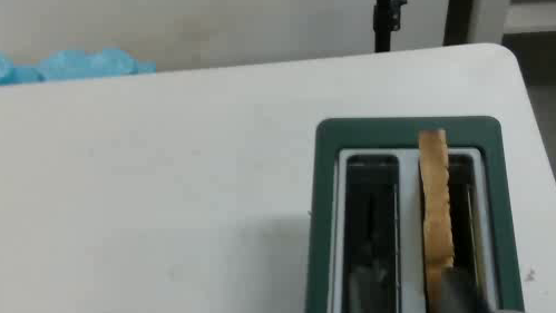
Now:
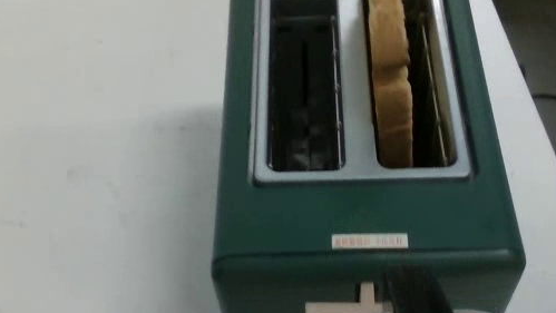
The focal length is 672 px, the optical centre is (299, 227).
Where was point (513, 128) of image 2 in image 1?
[549, 248]
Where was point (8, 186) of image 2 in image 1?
[120, 281]
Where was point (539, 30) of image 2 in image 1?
out of view
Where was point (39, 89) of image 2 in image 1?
[145, 194]
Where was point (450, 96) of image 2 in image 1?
[487, 272]
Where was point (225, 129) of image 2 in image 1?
[309, 289]
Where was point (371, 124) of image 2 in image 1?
[423, 291]
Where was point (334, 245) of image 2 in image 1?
out of view
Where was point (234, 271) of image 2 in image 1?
out of view
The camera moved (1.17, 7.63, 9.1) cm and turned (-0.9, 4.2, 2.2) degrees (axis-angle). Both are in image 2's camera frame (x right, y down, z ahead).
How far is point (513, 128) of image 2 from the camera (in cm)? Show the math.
Same point in image 1: (549, 248)
Lens distortion: small
With the camera's turn undone = (549, 248) rotated by (0.9, -4.2, -2.2) degrees = (495, 229)
Disparity in y = 229 - 128 = 101 px
Pixels from centre = 229 - 227 = 2 px
Depth = (focal length * move down - pixels from centre * move ahead) / disparity = (672 * 7.63 - 2 * 9.1) / 101 = (5127.36 - 18.2) / 101 = 5109.16 / 101 = 50.6 cm
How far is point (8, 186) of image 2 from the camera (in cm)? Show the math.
Same point in image 1: (120, 281)
Lens distortion: small
With the camera's turn undone = (120, 281) rotated by (0.9, -4.2, -2.2) degrees = (68, 279)
Disparity in y = 279 - 186 = 93 px
Pixels from centre = 279 - 227 = 52 px
Depth = (focal length * move down - pixels from centre * move ahead) / disparity = (672 * 7.63 - 52 * 9.1) / 93 = (5127.36 - 473.2) / 93 = 4654.16 / 93 = 50.0 cm
